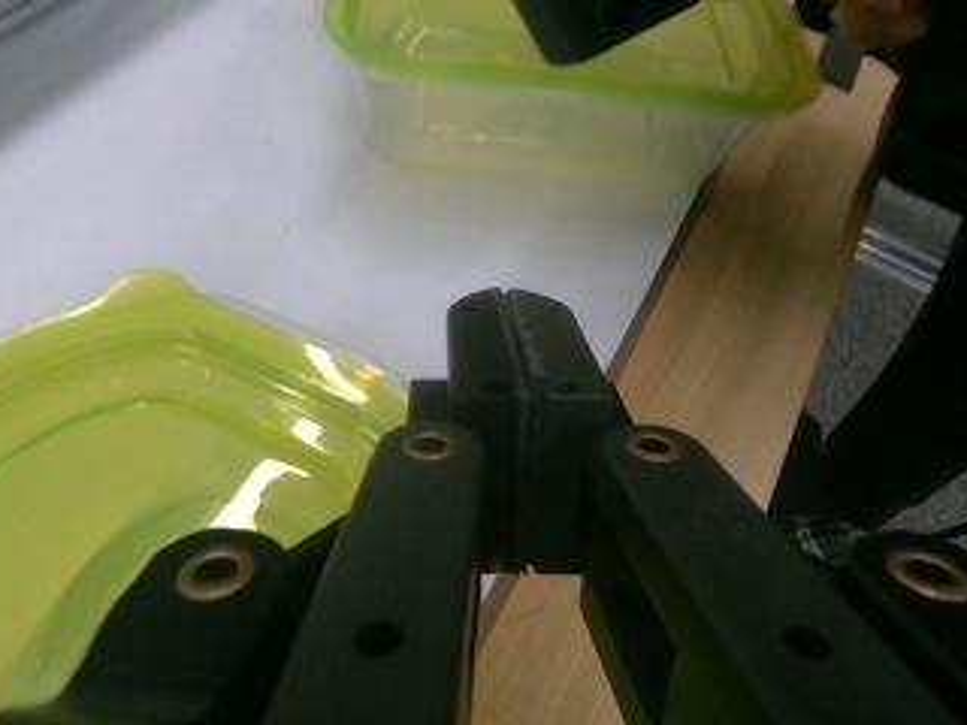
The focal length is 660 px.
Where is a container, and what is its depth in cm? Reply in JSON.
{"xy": [569, 128], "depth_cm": 23.1}
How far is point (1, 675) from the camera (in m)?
0.133
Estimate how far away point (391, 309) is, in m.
0.203
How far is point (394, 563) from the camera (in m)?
0.060
